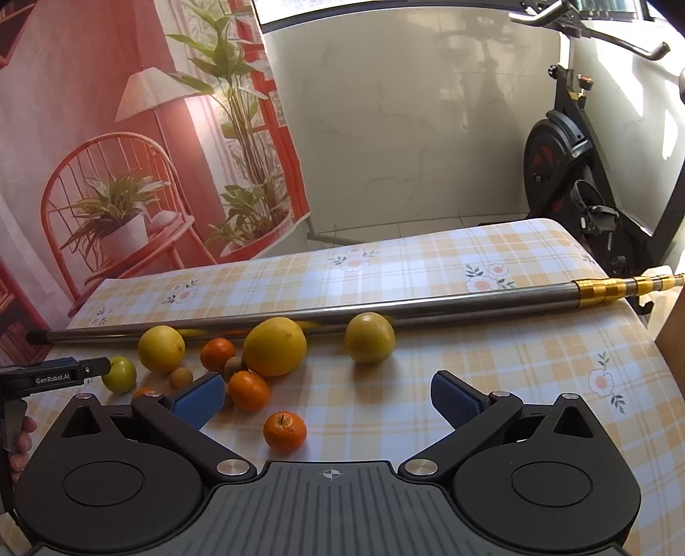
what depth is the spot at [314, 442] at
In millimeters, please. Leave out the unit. 250
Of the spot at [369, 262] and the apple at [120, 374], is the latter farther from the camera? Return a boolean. false
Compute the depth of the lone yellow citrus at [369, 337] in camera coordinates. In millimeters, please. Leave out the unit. 276
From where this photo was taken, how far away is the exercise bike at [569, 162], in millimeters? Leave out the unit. 705
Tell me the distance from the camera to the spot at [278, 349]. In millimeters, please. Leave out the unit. 286
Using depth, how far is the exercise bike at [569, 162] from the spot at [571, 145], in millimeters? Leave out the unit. 65
